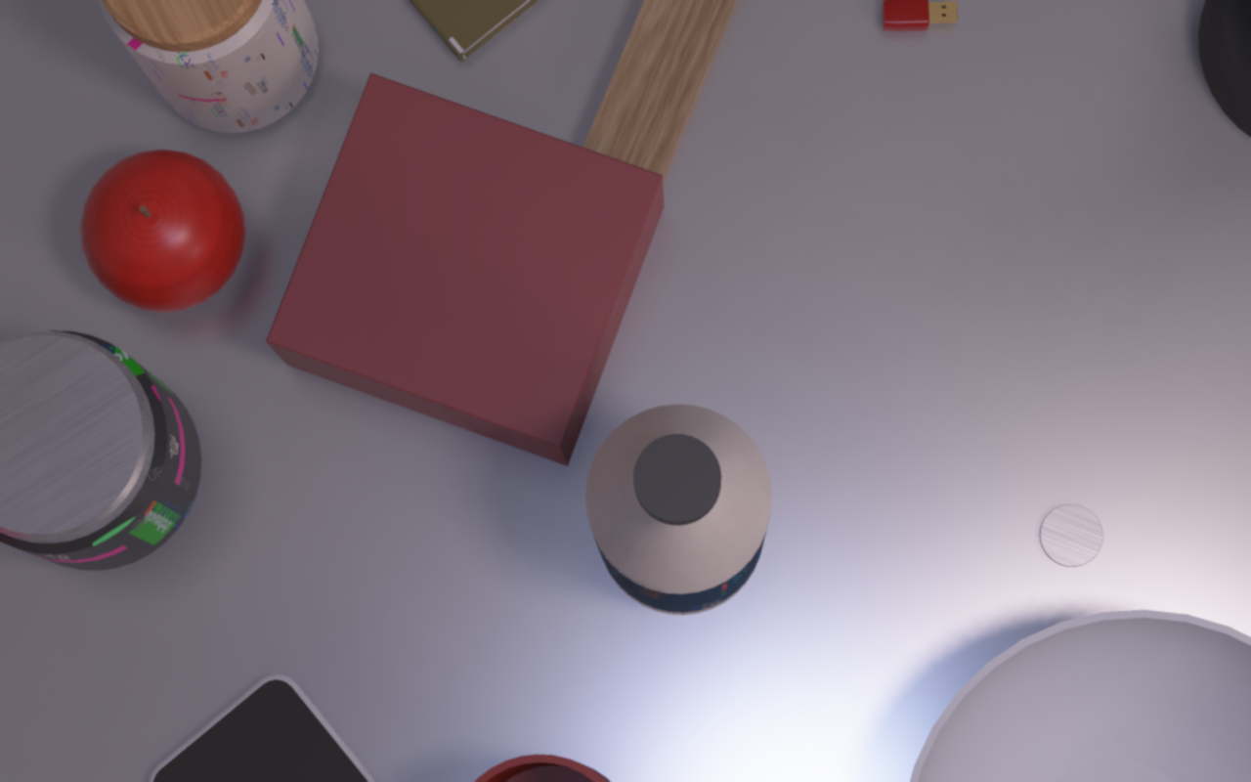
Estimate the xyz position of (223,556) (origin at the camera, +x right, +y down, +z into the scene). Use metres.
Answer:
(-0.164, 0.067, 1.093)

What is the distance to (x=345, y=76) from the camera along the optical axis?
1.123 meters

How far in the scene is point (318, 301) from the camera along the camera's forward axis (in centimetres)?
105.0

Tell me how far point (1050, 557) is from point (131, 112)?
42.2cm

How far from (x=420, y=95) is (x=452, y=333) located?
0.097 metres

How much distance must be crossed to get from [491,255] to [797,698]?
0.216 meters

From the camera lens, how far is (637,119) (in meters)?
1.096

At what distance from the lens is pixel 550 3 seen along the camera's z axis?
1.125 meters

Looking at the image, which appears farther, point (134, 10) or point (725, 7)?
point (725, 7)

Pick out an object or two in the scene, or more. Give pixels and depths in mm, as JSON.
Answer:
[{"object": "jar", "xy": [90, 453], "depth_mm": 1002}, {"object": "box", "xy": [468, 269], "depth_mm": 1050}]

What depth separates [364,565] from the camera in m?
1.091

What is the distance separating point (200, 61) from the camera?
1011mm

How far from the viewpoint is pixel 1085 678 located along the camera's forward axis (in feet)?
3.449

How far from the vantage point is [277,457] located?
1.099m

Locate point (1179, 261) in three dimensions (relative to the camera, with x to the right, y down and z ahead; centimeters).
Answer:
(22.7, -5.3, 110.1)

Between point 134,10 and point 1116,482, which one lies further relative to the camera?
point 1116,482

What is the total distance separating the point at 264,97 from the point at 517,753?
28.3cm
